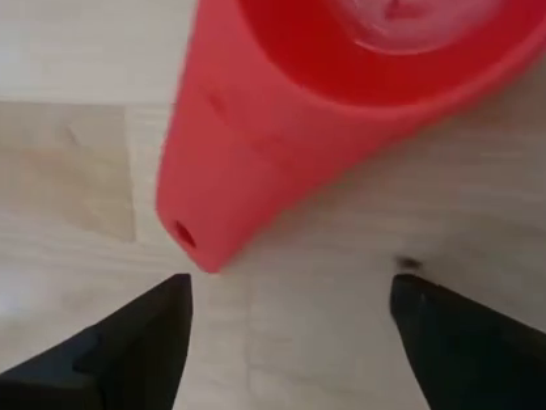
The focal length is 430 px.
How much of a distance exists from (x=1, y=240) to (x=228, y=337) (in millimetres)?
124

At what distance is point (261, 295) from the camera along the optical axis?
0.13 metres

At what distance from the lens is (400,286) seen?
0.10 m

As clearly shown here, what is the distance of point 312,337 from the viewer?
0.402ft

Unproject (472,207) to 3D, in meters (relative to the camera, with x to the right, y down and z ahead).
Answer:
(0.044, 0.001, 0.095)

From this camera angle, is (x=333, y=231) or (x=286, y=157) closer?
(x=286, y=157)

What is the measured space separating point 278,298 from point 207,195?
1.58 inches

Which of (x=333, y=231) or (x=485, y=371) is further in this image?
(x=333, y=231)

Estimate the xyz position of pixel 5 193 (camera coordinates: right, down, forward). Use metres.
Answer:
(-0.116, -0.005, 0.177)

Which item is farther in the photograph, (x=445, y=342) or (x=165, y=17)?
(x=165, y=17)

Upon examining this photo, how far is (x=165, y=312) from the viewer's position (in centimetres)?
8.0

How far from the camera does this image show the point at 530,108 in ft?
0.28

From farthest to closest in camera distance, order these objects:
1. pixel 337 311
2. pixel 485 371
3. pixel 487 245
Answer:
pixel 337 311 > pixel 487 245 > pixel 485 371

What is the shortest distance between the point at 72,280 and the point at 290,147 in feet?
0.43

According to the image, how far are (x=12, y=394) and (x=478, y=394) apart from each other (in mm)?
72

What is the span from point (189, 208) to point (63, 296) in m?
0.10

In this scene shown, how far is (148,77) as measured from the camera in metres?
0.13

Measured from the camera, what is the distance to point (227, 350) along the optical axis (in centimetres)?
14.0

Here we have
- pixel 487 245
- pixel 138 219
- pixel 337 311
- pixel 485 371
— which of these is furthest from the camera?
pixel 138 219

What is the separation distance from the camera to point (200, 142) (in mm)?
96

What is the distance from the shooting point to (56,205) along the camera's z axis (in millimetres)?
162

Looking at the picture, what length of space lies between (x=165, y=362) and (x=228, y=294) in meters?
0.05

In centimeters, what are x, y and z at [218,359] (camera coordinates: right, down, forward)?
(-1.9, 5.3, 14.3)
